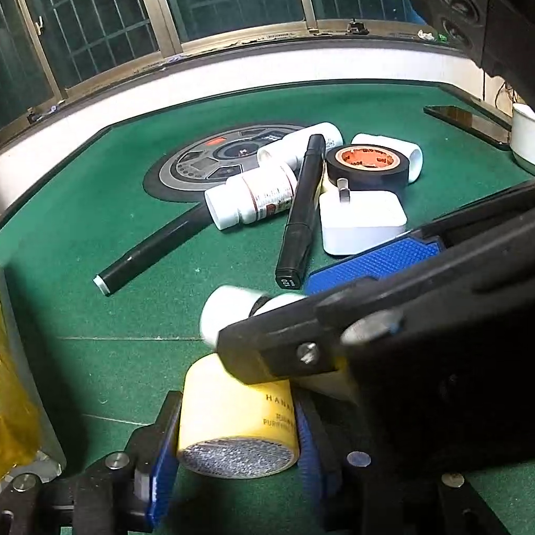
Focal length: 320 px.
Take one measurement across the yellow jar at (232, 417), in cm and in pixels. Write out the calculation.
True size ≈ 3.9 cm
Edges: (180, 412), (297, 425)
Size in the image = sqrt((297 - 180)^2 + (425 - 412)^2) = 118 px
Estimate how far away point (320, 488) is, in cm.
7.1
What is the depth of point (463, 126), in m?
0.288
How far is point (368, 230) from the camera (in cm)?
16.4
